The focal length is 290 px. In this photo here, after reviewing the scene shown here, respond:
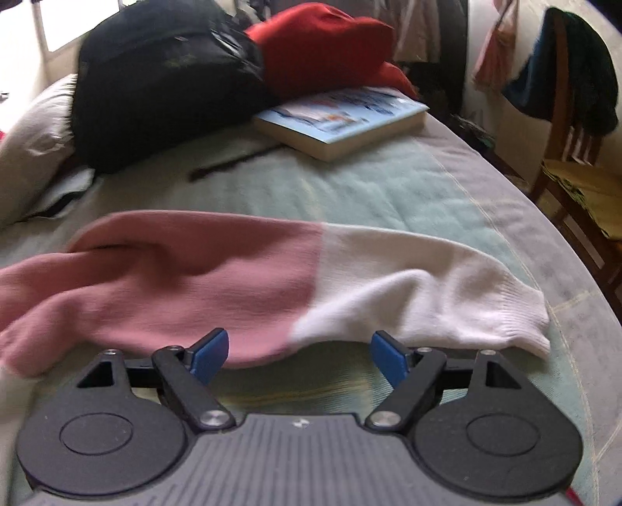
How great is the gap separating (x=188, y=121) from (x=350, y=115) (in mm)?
260

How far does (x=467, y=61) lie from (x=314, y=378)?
6.018 ft

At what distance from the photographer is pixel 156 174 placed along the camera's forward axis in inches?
14.95

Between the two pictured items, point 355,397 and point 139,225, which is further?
point 139,225

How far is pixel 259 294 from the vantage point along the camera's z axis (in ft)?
0.69

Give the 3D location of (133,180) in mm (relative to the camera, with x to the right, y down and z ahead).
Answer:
(-262, -136, 384)

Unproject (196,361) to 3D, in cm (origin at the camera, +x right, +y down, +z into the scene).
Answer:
(-3.8, 3.4, 9.6)

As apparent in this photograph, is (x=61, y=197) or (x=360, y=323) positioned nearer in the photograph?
(x=360, y=323)

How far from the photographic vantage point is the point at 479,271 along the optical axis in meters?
0.21

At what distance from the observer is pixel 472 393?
0.06 meters

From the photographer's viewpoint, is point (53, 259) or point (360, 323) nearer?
point (360, 323)

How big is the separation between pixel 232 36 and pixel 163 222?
382 millimetres

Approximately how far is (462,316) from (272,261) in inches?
6.03

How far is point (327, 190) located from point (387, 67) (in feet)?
1.85

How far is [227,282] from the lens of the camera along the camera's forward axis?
21.6 centimetres

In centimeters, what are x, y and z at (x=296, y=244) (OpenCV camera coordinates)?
(-0.4, -1.9, 23.7)

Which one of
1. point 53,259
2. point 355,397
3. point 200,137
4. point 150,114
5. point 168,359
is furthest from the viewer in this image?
point 200,137

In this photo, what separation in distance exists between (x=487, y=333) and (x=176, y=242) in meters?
0.25

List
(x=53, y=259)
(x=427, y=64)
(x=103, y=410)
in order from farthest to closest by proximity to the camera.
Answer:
1. (x=427, y=64)
2. (x=53, y=259)
3. (x=103, y=410)

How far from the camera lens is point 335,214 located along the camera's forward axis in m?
0.28

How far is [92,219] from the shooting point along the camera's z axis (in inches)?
12.91

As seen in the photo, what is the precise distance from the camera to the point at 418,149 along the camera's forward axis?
37.9 centimetres

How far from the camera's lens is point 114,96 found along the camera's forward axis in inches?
11.81
